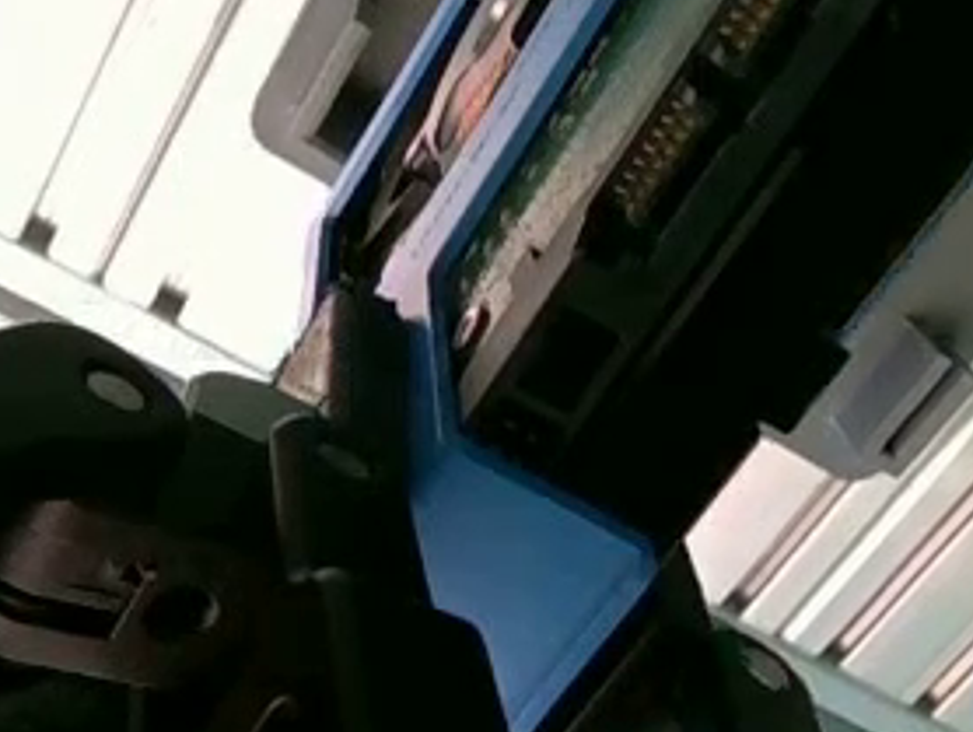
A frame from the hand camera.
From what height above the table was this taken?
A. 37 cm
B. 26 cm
A. 37 cm
